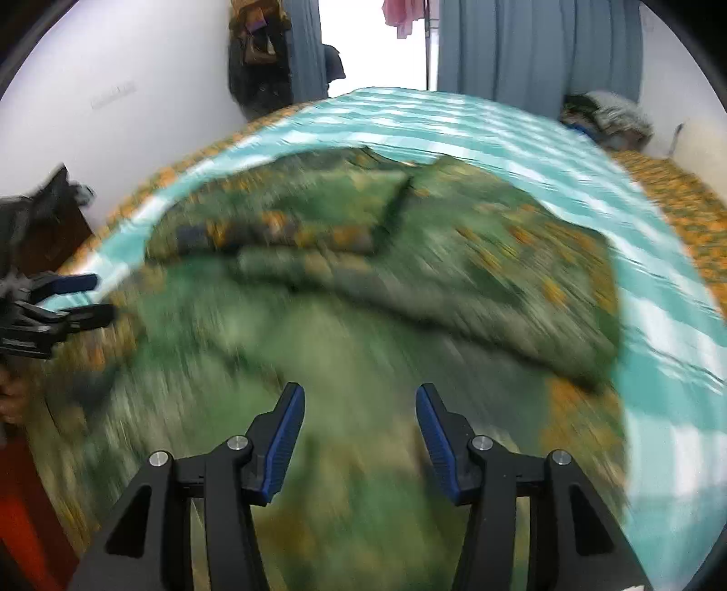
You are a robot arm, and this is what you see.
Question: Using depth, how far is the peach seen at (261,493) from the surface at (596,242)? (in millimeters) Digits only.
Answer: Not in frame.

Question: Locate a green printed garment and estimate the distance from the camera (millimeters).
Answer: (346,291), 202 mm

